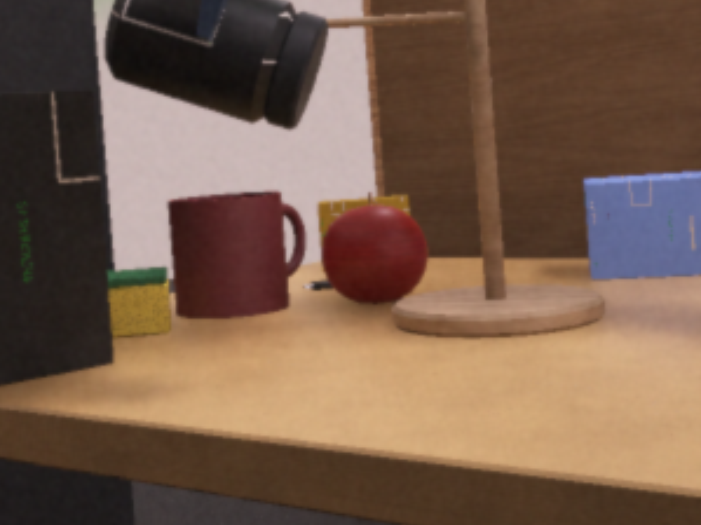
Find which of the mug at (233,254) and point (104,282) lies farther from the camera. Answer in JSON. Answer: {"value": "mug at (233,254)"}
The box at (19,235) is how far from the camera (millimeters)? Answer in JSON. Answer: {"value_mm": 685}
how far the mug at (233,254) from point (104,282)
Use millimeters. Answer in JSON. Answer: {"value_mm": 170}
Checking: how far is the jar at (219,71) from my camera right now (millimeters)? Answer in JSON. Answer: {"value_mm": 540}
